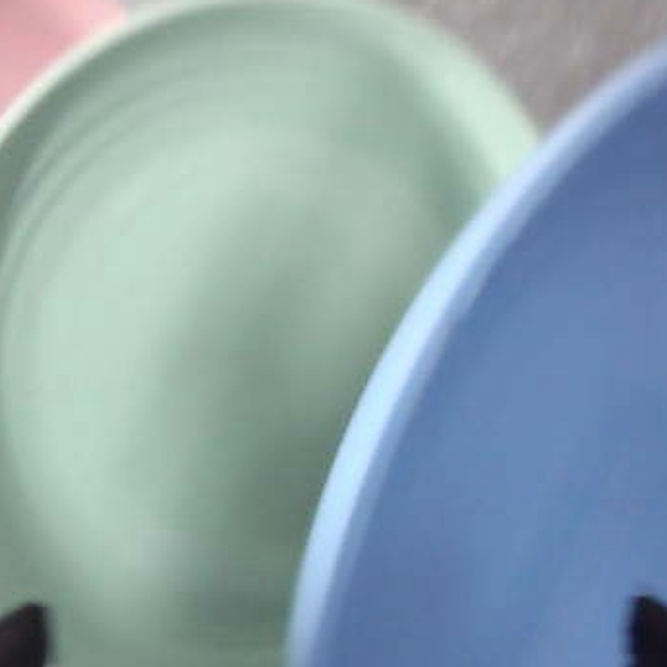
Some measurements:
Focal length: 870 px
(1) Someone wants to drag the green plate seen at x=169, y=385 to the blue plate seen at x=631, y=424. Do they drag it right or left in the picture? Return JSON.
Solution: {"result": "right"}
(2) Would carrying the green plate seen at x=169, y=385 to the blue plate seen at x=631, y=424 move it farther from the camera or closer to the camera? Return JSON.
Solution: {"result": "closer"}
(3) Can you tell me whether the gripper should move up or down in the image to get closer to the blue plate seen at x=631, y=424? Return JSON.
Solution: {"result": "up"}
